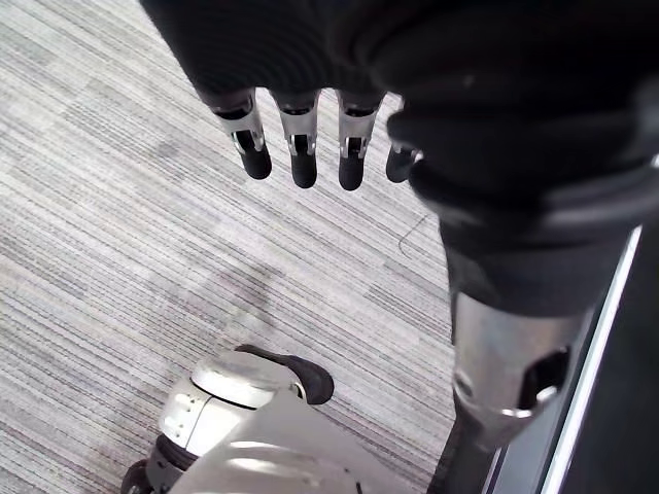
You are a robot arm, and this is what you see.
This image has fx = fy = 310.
Input: Which would the camera see as farther away: the spot at pixel (116, 374) or the spot at pixel (241, 449)?
A: the spot at pixel (116, 374)
B: the spot at pixel (241, 449)
Output: A
Input: How far do you reckon the spot at pixel (241, 449) is from the spot at pixel (78, 117)?
A: 67.6 cm
B: 127.0 cm
Output: A
Input: Do you think the spot at pixel (119, 165) or the spot at pixel (402, 133) is closer to the camera?
A: the spot at pixel (119, 165)
B: the spot at pixel (402, 133)
Output: B
Input: depth of the spot at pixel (474, 338)
A: 45.9 cm
B: 25.6 cm
C: 8.0 cm
D: 14.3 cm
Output: C
Input: In three-dimensional space, how far apart are the spot at pixel (116, 374) and the spot at pixel (474, 338)?
A: 29.3 cm
B: 6.9 cm
C: 60.4 cm
D: 14.2 cm
Output: C
